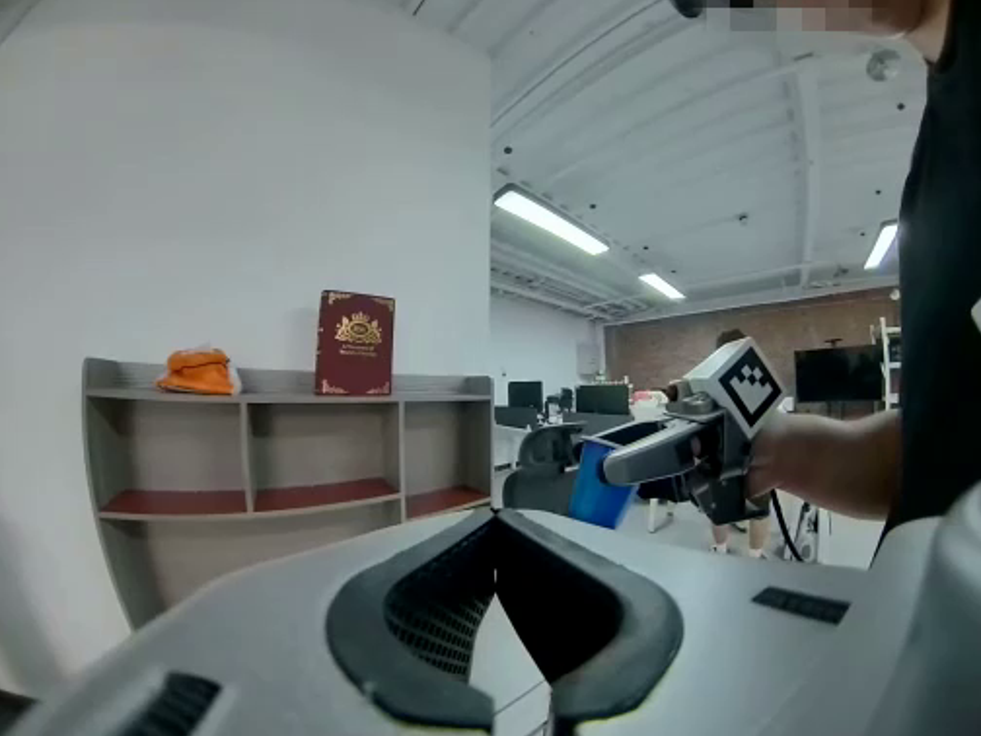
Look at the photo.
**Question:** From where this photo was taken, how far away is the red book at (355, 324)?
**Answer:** Approximately 60.0cm.

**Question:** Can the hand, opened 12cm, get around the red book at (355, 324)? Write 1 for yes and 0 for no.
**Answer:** 0

